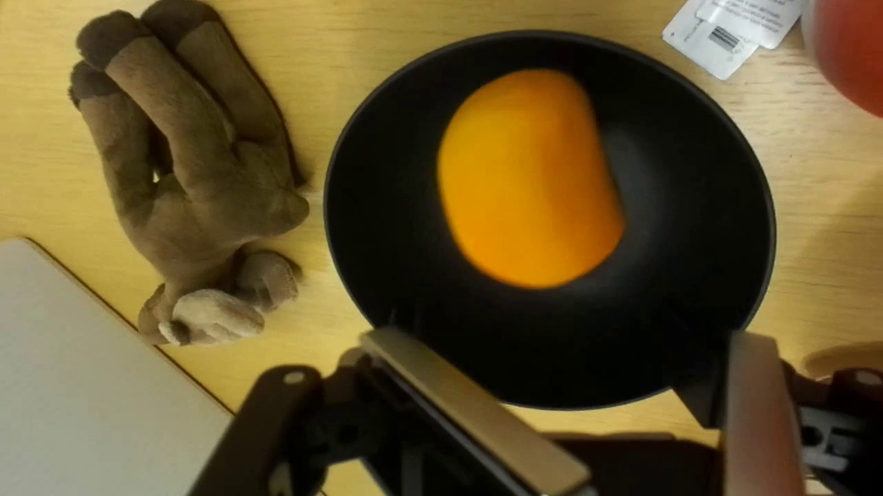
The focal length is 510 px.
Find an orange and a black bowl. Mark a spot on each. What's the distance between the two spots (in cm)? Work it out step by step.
Orange: pixel (531, 180), depth ≈ 15.9 cm
Black bowl: pixel (697, 275), depth ≈ 21.2 cm
Gap in the image plane ≈ 8.5 cm
Depth gap = 21.2 - 15.9 = 5.3 cm
Straight-line distance = sqrt(gap in the image plane^2 + depth gap^2) = sqrt(8.5^2 + 5.3^2) = 10.0 cm
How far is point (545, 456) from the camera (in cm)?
7.7
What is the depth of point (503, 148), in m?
0.16
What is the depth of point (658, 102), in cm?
18.0
